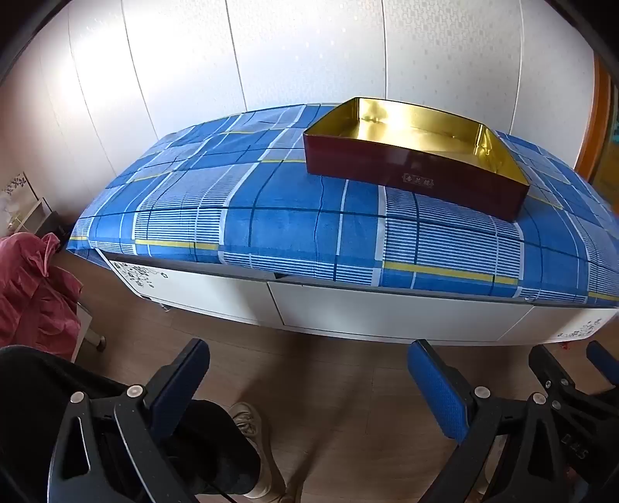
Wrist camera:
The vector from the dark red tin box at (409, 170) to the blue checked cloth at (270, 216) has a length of 157mm.
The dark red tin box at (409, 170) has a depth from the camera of 220mm.
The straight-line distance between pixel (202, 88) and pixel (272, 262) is 687mm.
